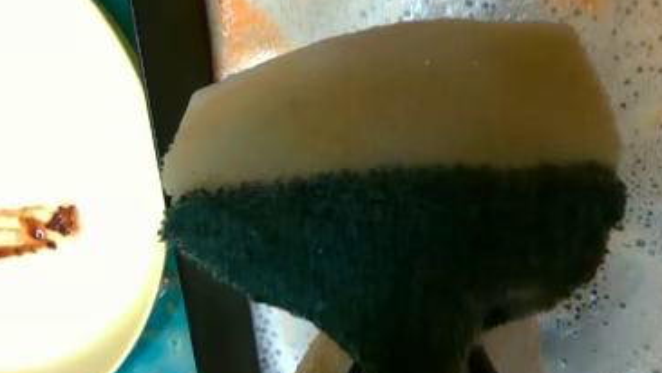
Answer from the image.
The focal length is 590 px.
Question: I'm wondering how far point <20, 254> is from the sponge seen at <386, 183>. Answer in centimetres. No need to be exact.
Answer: roughly 20 cm

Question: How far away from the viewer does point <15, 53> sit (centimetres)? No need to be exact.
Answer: roughly 21 cm

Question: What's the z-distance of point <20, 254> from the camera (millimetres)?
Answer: roughly 231 mm

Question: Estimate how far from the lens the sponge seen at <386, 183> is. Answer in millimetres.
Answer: roughly 68 mm

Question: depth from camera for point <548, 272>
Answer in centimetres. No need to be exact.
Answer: roughly 7 cm

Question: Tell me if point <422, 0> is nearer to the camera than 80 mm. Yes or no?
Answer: no

